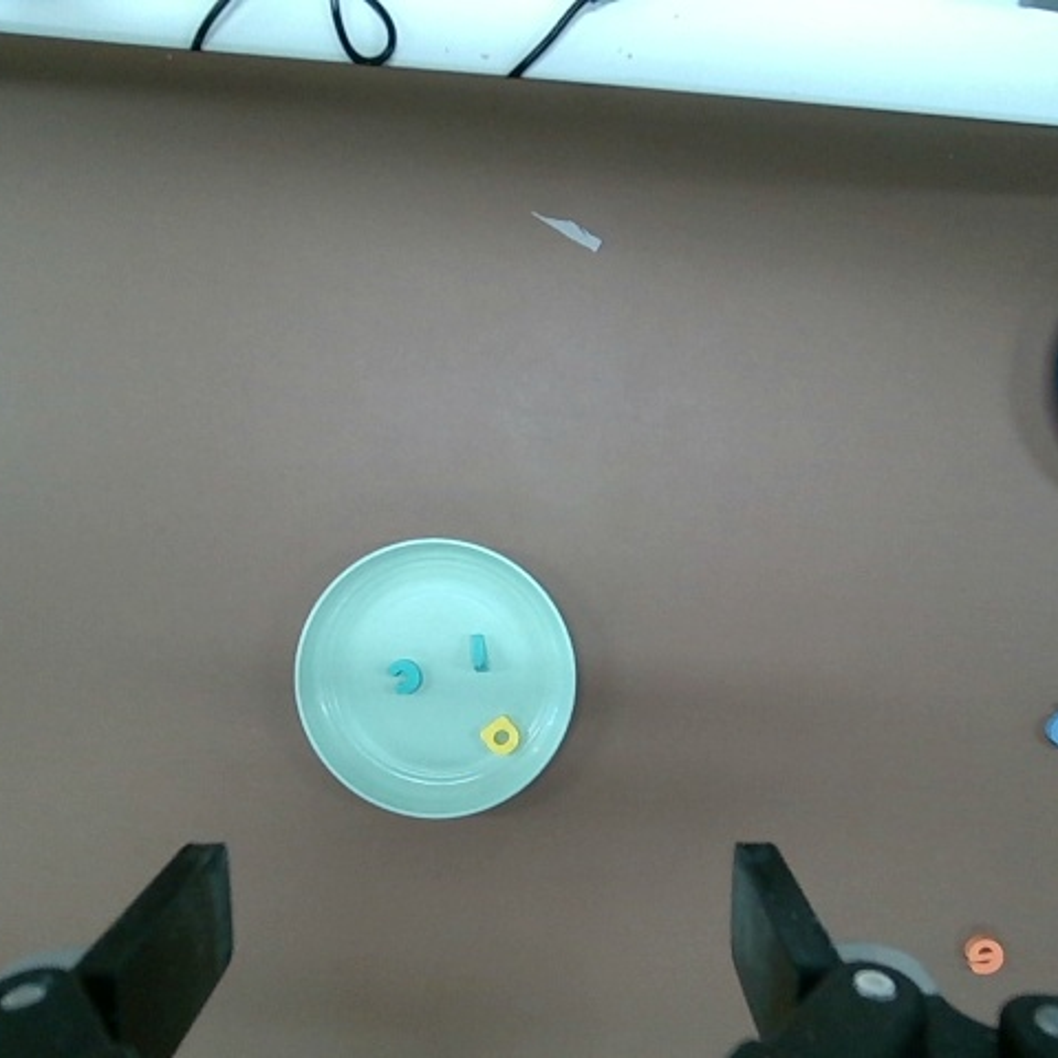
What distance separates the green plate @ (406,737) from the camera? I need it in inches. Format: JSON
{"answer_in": 24.3}
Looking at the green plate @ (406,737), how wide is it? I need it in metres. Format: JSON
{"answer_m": 0.195}
